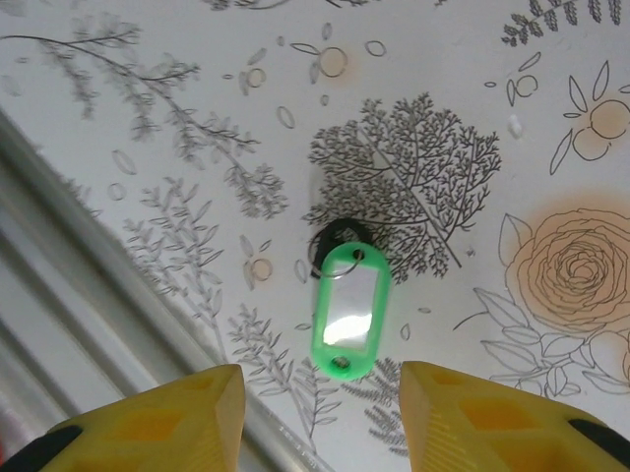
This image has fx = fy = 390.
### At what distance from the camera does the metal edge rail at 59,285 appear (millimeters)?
155

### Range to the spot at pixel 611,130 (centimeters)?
10.7

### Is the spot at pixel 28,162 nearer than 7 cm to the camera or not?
No.

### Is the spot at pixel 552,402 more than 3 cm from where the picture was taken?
Yes.

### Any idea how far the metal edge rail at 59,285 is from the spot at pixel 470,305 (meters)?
0.157

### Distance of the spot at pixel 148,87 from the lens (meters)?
0.134

